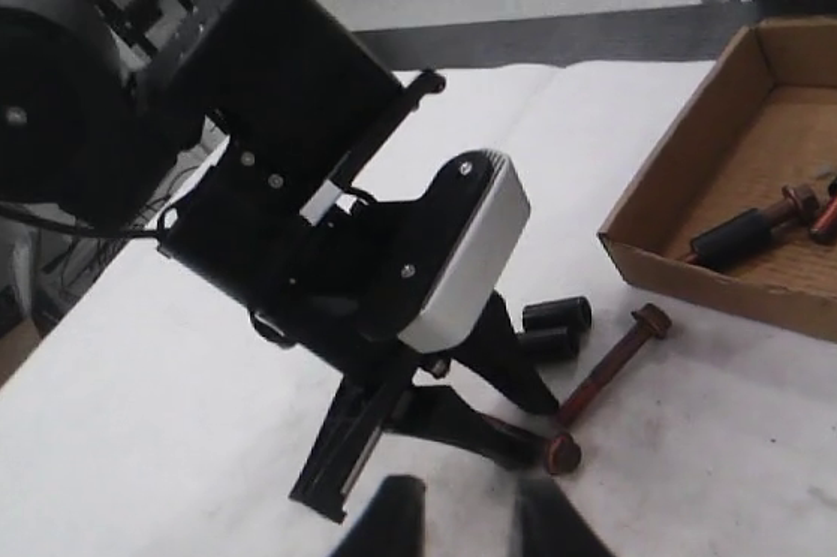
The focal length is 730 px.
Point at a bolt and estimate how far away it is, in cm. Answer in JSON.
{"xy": [652, 325], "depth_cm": 35.1}
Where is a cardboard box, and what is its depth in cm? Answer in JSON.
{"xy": [794, 93], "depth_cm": 41.2}
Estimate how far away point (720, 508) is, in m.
0.297
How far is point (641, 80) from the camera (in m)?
0.497
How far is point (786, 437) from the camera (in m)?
0.300
